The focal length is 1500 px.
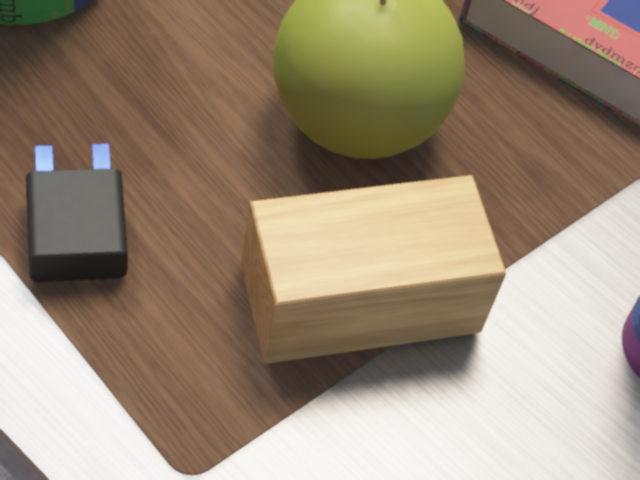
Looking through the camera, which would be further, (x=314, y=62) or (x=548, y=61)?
(x=548, y=61)

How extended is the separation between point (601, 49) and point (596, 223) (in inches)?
2.97

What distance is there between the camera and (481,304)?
55.6cm

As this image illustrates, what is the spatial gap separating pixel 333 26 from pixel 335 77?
2.0 centimetres

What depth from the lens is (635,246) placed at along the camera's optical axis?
0.610 meters

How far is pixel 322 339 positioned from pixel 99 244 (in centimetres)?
9.0

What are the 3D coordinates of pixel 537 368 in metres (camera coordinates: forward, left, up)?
(0.572, -0.083, -0.049)

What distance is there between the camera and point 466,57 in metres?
0.653

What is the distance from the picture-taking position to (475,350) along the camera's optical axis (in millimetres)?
573

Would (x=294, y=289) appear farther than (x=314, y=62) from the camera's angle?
No

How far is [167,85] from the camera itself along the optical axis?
0.624 meters

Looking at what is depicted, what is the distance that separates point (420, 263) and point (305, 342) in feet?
0.171

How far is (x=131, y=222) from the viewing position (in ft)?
1.916

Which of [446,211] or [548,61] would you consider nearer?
[446,211]

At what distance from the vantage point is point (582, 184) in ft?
2.042

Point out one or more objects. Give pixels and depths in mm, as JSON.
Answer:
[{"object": "plug", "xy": [76, 220], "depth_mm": 559}]

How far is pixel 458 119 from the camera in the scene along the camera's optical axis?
63.3 centimetres

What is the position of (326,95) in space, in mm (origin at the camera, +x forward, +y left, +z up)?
(567, -2, 55)
